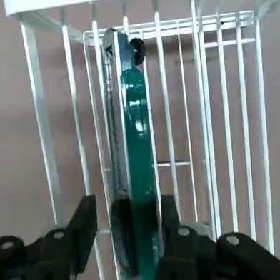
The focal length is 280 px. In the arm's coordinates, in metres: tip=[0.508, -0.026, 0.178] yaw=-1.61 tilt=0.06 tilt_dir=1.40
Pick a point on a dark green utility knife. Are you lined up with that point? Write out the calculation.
Dark green utility knife: pixel (134, 122)
Where the gripper would land: (130, 206)
Offset right in the image ≈ 0.003 m
Offset up in the image ≈ 0.048 m
Image right, in the arm's axes = (cos(yaw), sin(yaw)) = (cos(-1.61), sin(-1.61)) = (-0.039, -0.999)
Image up, in the arm's axes = (-sin(yaw), cos(yaw)) = (0.999, -0.039)
Move = offset right × image right + offset up × image up = 0.003 × (-0.039, -0.999) + 0.048 × (0.999, -0.039) = (0.048, -0.005) m
Target = tip + move = (0.508, -0.026) + (0.048, -0.005) = (0.556, -0.031) m
Distance to move = √(0.048² + (-0.005)²) = 0.048 m
Lined up (within 0.02 m)? 0.048 ≥ 0.02, so no
